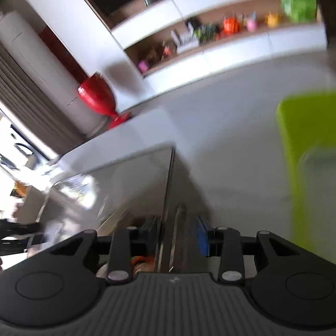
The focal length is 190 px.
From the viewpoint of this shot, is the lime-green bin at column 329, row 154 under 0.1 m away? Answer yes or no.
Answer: No
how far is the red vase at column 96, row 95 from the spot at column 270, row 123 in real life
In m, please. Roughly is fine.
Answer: 1.6 m
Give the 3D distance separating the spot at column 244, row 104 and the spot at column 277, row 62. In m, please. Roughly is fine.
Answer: 1.5 m
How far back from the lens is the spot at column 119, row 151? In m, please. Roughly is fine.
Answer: 0.6 m
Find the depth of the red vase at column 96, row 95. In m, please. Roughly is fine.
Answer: 1.6 m
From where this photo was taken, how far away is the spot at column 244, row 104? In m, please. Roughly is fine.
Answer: 0.5 m
